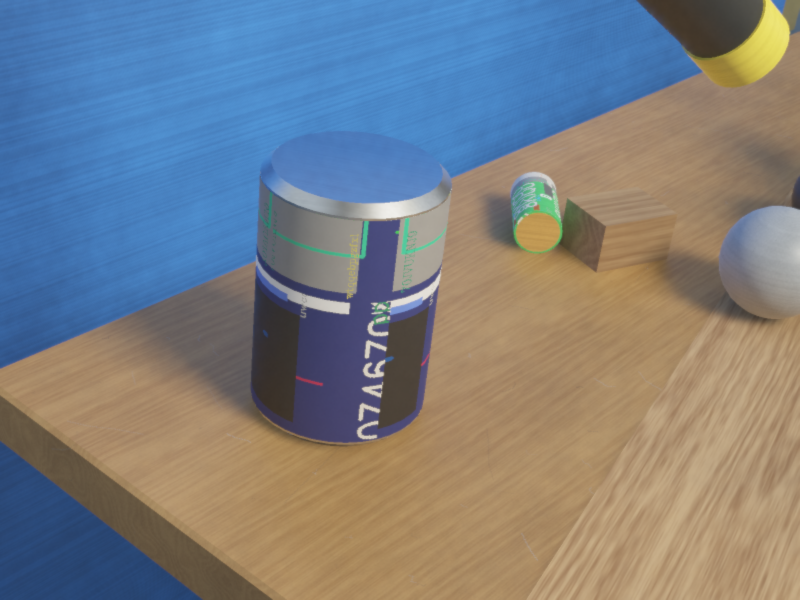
I'm trying to figure out how much farther back point (463, 205) is than the ball near (764, 262). Any idea? A rough figure will do.

11 centimeters

How far off is the block near (617, 229) from whoever took this picture? A rough figure will do.

63 centimeters

Along the viewing direction, how far away is the can near (346, 285)? A rough figure will do.

45 centimeters

depth of the battery near (535, 213)
A rough figure will do.

64 centimeters

Compare the depth of point (347, 299) and point (509, 114). Which is farther?

Point (509, 114)

Find the depth of point (351, 438). A rough figure will do.

48 centimeters

Camera-to-point (594, 25) range? A rough figure will do.

103 centimeters

